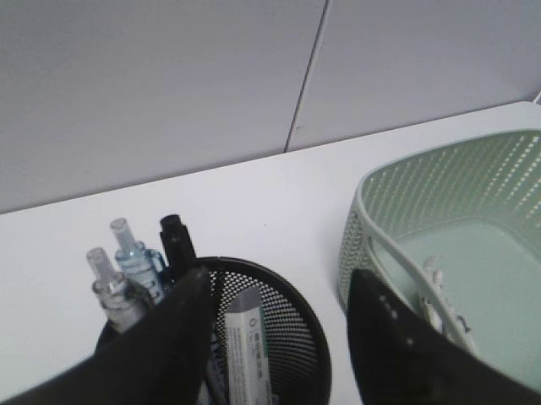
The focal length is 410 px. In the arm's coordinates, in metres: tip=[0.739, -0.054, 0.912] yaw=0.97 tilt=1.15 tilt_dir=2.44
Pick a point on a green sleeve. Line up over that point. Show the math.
Green sleeve: at (249, 346)
Where the gripper would land: (245, 371)
Error right in the picture ≈ 0.001 m
Error up in the picture ≈ 0.009 m
Picture right, in the arm's axes = (cos(yaw), sin(yaw)) = (cos(0.97), sin(0.97)) = (0.565, 0.825)
Picture up, in the arm's axes = (-sin(yaw), cos(yaw)) = (-0.825, 0.565)
Move = error right · picture right + error up · picture up = 0.001 · (0.565, 0.825) + 0.009 · (-0.825, 0.565) = (-0.007, 0.006) m
New position = tip + move = (0.739, -0.054) + (-0.007, 0.006) = (0.732, -0.048) m
Distance to move = √((-0.007)² + 0.006²) = 0.009 m
Lined up to begin with (within 0.02 m)? 0.009 < 0.02, so yes
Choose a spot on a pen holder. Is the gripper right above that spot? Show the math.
Pen holder: at (287, 337)
Where the gripper would land: (245, 371)
Error right in the picture ≈ 0.016 m
Error up in the picture ≈ 0.014 m
Picture right, in the arm's axes = (cos(yaw), sin(yaw)) = (cos(0.97), sin(0.97)) = (0.565, 0.825)
Picture up, in the arm's axes = (-sin(yaw), cos(yaw)) = (-0.825, 0.565)
Move = error right · picture right + error up · picture up = 0.016 · (0.565, 0.825) + 0.014 · (-0.825, 0.565) = (-0.003, 0.021) m
New position = tip + move = (0.739, -0.054) + (-0.003, 0.021) = (0.736, -0.033) m
Distance to move = √((-0.003)² + 0.021²) = 0.021 m
Lined up (within 0.02 m)? 0.021 ≥ 0.02, so no
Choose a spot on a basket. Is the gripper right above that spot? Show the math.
Basket: at (422, 203)
Where the gripper would land: (245, 371)
Error right in the picture ≈ 0.133 m
Error up in the picture ≈ 0.147 m
Picture right, in the arm's axes = (cos(yaw), sin(yaw)) = (cos(0.97), sin(0.97)) = (0.565, 0.825)
Picture up, in the arm's axes = (-sin(yaw), cos(yaw)) = (-0.825, 0.565)
Move = error right · picture right + error up · picture up = 0.133 · (0.565, 0.825) + 0.147 · (-0.825, 0.565) = (-0.046, 0.193) m
New position = tip + move = (0.739, -0.054) + (-0.046, 0.193) = (0.693, 0.139) m
Distance to move = √((-0.046)² + 0.193²) = 0.198 m
Lined up (within 0.02 m)? 0.198 ≥ 0.02, so no
